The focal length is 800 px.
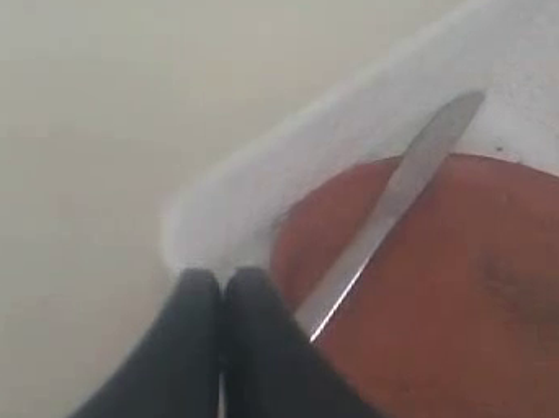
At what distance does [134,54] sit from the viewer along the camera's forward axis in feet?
1.241

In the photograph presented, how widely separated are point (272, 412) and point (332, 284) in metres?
0.230

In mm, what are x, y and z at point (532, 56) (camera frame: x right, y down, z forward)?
(115, -70, 371)

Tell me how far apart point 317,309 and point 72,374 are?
0.097 m

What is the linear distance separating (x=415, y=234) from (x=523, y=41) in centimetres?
11.0

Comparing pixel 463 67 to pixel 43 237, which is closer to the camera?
pixel 43 237

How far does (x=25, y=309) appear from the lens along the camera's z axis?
317 millimetres

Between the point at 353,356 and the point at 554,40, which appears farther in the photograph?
the point at 554,40

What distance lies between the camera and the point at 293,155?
31.9 centimetres

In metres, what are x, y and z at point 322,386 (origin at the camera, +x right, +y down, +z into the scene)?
(0.004, 0.018, 0.085)

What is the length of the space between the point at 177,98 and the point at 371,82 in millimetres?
98

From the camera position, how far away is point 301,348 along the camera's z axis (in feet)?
0.307

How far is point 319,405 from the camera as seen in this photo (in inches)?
3.18

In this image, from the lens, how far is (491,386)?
0.978 ft

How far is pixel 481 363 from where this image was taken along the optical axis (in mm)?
301

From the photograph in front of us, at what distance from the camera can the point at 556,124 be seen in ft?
1.265

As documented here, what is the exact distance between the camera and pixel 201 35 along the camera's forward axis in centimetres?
38.9

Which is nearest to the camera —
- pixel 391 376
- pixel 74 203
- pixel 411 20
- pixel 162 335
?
pixel 162 335

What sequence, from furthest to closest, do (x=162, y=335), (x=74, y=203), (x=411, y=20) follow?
1. (x=411, y=20)
2. (x=74, y=203)
3. (x=162, y=335)

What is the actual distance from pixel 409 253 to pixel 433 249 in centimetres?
1.0

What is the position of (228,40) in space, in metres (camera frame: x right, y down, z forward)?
(-0.025, -0.083, 0.390)

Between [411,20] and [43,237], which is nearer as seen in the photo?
[43,237]

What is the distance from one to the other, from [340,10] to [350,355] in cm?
19.1
